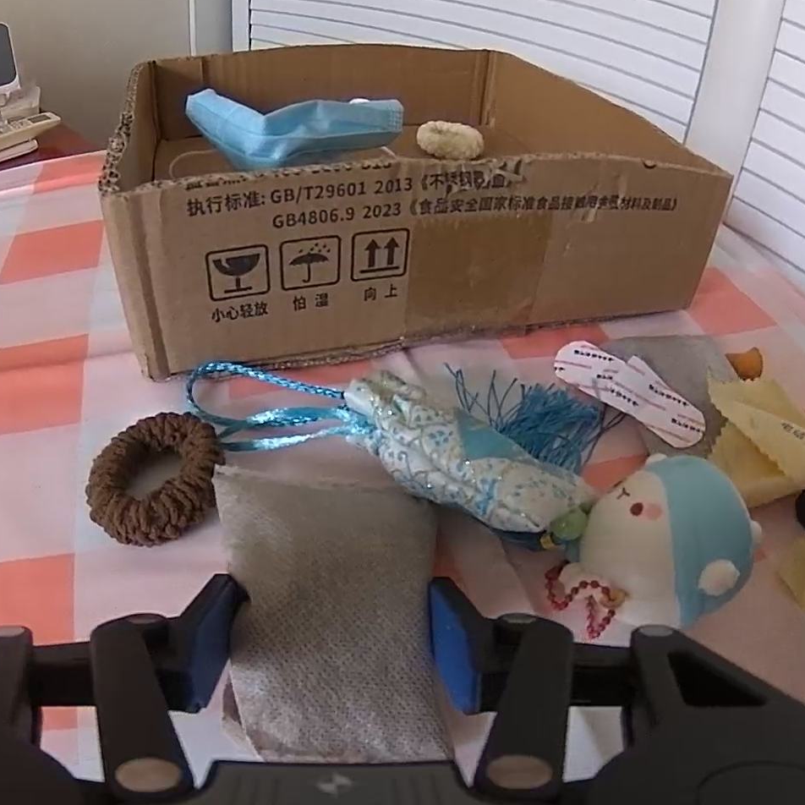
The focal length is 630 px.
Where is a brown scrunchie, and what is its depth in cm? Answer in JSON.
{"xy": [155, 519], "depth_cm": 17.7}
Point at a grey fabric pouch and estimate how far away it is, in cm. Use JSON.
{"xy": [329, 668], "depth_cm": 13.5}
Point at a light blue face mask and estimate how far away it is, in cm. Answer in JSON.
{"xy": [300, 134], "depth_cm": 24.9}
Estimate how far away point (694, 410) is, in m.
0.207
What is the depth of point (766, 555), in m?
0.178
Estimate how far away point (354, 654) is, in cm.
13.6
